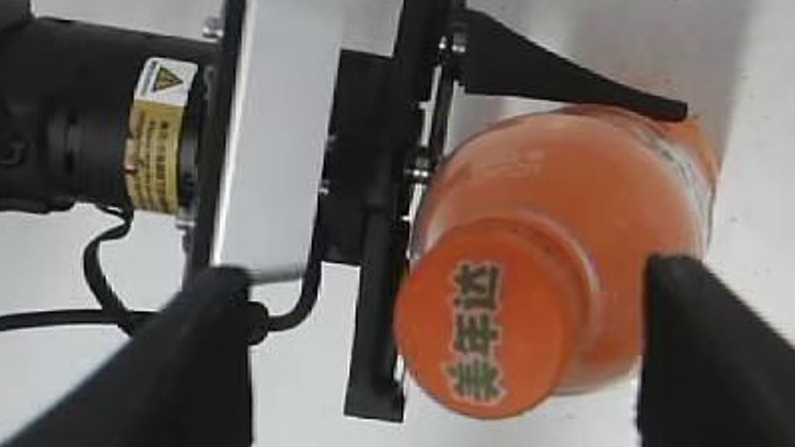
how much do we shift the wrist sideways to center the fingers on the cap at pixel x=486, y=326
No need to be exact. right: 6 millimeters
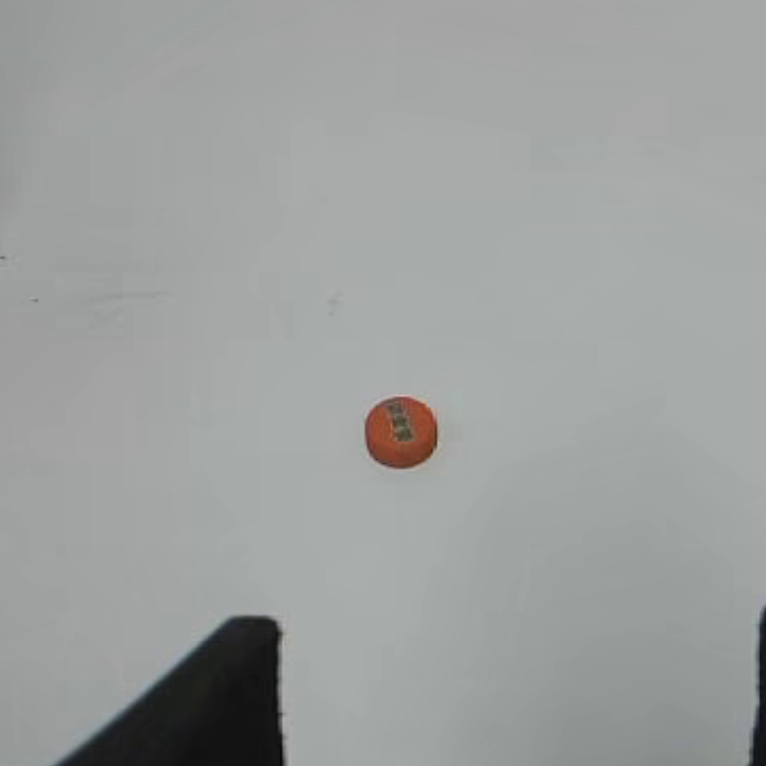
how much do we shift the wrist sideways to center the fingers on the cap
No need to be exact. left: 45 millimeters
